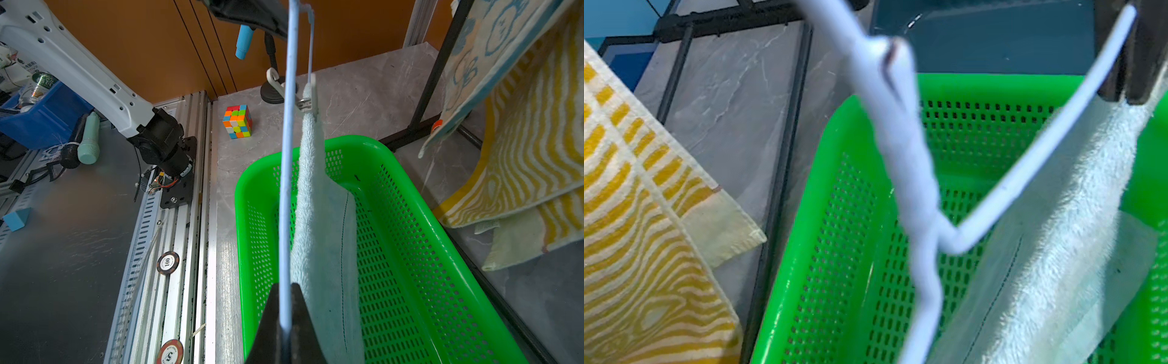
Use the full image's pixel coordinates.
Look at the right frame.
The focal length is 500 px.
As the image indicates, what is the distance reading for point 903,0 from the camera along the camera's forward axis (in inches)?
21.75

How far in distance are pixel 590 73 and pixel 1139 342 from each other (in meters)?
0.383

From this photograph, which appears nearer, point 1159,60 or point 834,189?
point 1159,60

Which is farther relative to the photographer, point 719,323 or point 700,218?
point 719,323

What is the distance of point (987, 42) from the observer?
1.783ft

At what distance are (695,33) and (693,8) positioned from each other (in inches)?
2.64

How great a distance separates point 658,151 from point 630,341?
18.2cm

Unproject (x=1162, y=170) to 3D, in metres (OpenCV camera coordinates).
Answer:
(0.187, -0.010, 0.384)

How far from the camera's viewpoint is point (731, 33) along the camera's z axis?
65.9cm

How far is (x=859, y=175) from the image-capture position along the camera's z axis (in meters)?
0.443

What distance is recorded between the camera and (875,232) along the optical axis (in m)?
0.466

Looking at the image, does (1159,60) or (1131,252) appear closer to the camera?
(1159,60)

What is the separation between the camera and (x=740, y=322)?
18.23 inches

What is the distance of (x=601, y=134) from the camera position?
23.9cm

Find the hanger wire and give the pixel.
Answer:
(900,136)

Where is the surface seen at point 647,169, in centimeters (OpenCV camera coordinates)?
(-14.3, -0.7, 29.5)

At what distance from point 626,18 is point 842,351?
0.511 meters

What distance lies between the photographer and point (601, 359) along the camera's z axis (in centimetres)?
37.6
